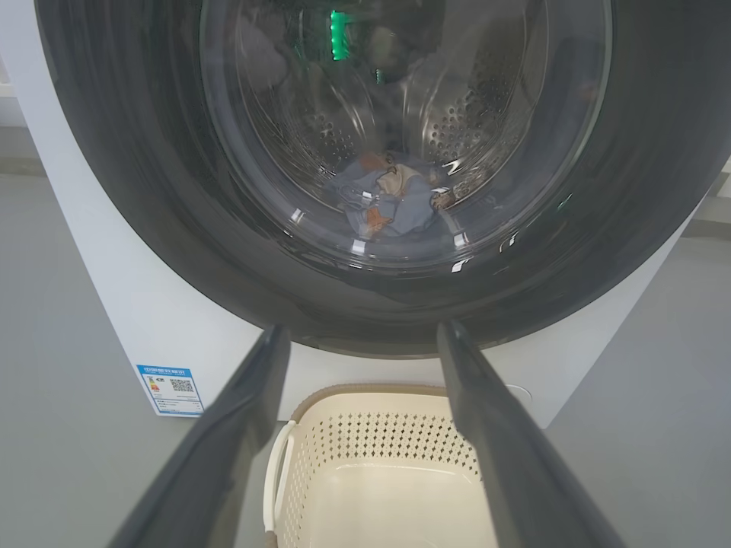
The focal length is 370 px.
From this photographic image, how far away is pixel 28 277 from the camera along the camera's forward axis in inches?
27.38

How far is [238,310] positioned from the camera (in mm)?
349

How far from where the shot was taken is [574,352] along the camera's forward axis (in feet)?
1.449

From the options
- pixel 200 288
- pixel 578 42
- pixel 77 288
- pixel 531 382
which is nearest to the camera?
pixel 578 42

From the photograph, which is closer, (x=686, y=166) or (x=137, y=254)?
(x=686, y=166)

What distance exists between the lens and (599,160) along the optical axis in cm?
27.1

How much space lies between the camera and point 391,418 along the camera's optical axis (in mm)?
477

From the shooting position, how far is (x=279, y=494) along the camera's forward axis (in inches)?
14.30

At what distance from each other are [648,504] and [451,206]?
1.622 ft

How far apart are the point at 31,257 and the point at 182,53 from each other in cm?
72.4

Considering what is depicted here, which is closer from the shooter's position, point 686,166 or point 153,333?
point 686,166

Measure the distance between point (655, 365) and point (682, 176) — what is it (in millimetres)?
594

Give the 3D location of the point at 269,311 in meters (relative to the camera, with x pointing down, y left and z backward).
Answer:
(0.035, 0.087, -0.347)

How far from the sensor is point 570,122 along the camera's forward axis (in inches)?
10.74

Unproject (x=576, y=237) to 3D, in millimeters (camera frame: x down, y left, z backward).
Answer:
(-30, -175, -299)

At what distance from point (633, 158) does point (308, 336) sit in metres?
0.309

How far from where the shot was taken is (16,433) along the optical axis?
1.648 feet

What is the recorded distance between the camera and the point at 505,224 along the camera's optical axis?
338 millimetres

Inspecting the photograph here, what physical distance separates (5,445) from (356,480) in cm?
47.3

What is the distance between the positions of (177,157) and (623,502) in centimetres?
66.4

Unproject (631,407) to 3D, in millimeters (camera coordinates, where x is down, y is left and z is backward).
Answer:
(226, -450, -607)

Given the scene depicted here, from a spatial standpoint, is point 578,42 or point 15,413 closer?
point 578,42

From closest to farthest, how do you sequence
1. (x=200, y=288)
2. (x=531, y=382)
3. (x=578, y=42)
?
(x=578, y=42), (x=200, y=288), (x=531, y=382)
